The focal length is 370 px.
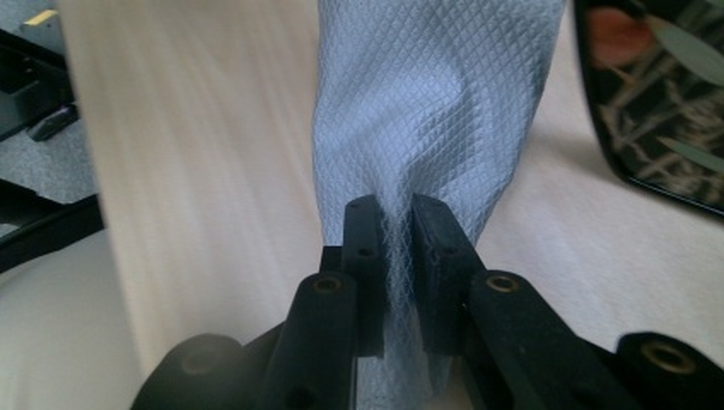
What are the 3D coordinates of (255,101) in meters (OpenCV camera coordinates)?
(-0.041, -0.040, 0.142)

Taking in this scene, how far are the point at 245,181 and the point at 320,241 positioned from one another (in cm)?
3.7

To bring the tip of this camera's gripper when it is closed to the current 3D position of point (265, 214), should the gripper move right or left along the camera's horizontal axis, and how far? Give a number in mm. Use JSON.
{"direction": "left", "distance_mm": 43}

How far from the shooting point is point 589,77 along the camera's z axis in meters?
0.087

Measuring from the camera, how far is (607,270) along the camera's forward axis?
10.6 centimetres

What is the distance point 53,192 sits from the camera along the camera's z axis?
0.994m

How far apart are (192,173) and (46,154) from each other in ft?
3.942

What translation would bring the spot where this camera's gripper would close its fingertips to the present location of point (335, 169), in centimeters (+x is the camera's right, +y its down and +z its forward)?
(-1.6, -1.6, -1.3)

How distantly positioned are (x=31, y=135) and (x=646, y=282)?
137.8cm

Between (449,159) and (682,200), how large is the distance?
7.0 cm

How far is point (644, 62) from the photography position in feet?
0.251

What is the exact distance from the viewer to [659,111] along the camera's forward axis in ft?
0.277

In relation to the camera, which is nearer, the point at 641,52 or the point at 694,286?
the point at 641,52

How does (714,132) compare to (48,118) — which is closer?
(714,132)

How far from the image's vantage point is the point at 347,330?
0.186ft

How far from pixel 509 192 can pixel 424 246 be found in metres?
0.046

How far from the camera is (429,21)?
8.9 cm

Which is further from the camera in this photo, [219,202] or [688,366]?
[219,202]

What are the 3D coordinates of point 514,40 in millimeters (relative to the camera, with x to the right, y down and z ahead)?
(35, -38, 85)

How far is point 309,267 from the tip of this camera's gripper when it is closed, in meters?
0.033

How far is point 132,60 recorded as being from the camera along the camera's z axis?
16.0 centimetres

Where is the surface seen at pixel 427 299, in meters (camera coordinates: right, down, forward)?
(0.014, 0.020, 0.077)

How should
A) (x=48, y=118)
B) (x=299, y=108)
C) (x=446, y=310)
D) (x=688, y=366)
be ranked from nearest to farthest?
(x=688, y=366) → (x=446, y=310) → (x=299, y=108) → (x=48, y=118)

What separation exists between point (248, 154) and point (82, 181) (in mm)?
1092

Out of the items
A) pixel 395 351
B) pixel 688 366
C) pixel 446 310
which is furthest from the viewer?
pixel 395 351

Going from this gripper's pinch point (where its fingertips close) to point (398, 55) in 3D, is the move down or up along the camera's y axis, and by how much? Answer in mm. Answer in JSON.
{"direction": "up", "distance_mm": 44}

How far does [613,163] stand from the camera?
0.107 m
